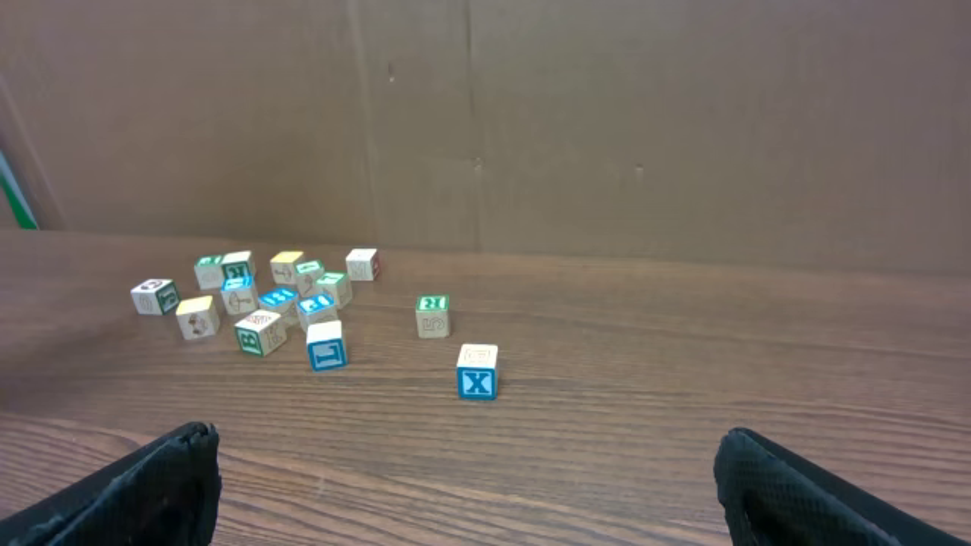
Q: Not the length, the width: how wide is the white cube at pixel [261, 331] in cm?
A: 4.5cm.
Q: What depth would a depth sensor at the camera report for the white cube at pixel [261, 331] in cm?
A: 44.5cm.
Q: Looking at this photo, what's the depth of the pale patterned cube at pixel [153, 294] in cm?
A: 52.3cm.
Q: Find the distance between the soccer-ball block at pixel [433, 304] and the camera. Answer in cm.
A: 46.8cm.
